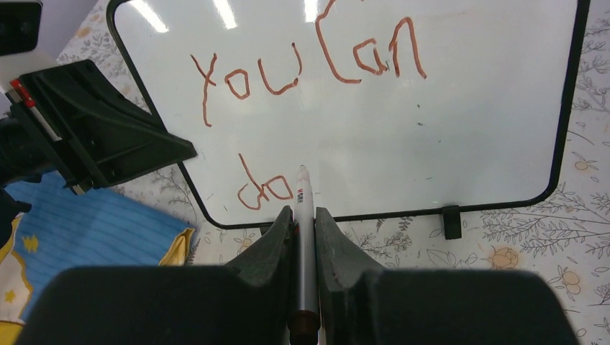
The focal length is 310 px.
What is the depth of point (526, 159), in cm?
22.4
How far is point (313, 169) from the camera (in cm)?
25.9
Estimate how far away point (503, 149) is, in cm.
22.3
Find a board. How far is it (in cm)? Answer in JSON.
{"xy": [401, 93], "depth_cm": 21.5}
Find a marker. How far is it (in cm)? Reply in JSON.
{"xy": [303, 316], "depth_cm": 8.4}
